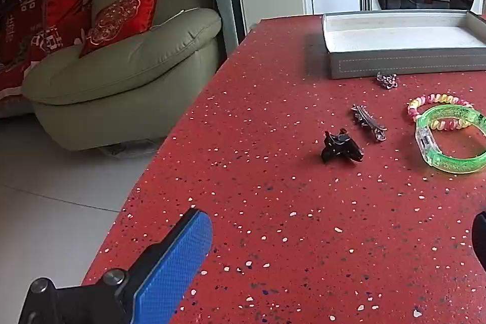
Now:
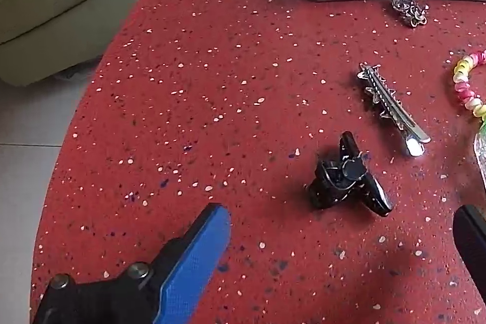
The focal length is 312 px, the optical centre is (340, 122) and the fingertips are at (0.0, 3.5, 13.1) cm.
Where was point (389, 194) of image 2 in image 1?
[364, 157]
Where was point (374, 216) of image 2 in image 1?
[355, 163]
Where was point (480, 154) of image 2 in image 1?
[418, 138]
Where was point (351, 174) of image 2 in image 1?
[342, 140]
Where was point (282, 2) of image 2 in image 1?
[311, 80]
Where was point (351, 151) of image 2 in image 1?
[343, 132]
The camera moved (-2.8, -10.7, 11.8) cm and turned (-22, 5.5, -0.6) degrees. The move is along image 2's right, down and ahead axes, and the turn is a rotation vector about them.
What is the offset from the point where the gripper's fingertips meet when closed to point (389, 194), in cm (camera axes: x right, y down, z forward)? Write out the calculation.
Same point in image 1: (364, 157)
Lens distortion: small
With the camera's turn undone = (364, 157) rotated by (22, -5.5, 0.6) degrees = (334, 35)
Disparity in y = 35 - 194 = -159 px
Pixels from centre = 35 - 122 = -87 px
Depth = (focal length × move down - pixels from centre × move ahead) / disparity = (312 × (-10.7) - (-87) × 11.8) / (-159) = (-3338.4 - (-1026.6)) / (-159) = -2311.8 / (-159) = 14.5 cm
Right of the camera ≈ 2.3 cm
Down from the camera ≈ 3.5 cm
Offset = (right, down, depth) - fingertips = (2.3, 3.5, 14.5) - (0.0, 3.5, 13.1) = (2.3, 0.0, 1.4) cm
Would the fingertips close on that exact spot? maybe
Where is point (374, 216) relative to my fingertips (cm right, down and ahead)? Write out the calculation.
Same point in image 1: (355, 163)
Lens distortion: small
With the camera's turn undone = (355, 163) rotated by (22, -5.5, 0.6) degrees = (325, 41)
Disparity in y = 41 - 216 = -175 px
Pixels from centre = 41 - 122 = -81 px
Depth = (focal length × move down - pixels from centre × move ahead) / disparity = (312 × (-10.7) - (-81) × 11.8) / (-175) = (-3338.4 - (-955.8)) / (-175) = -2382.6 / (-175) = 13.6 cm
Right of the camera ≈ 1.6 cm
Down from the camera ≈ 4.3 cm
Offset = (right, down, depth) - fingertips = (1.6, 4.3, 13.6) - (0.0, 3.5, 13.1) = (1.6, 0.8, 0.5) cm
Would the fingertips close on that exact spot? yes
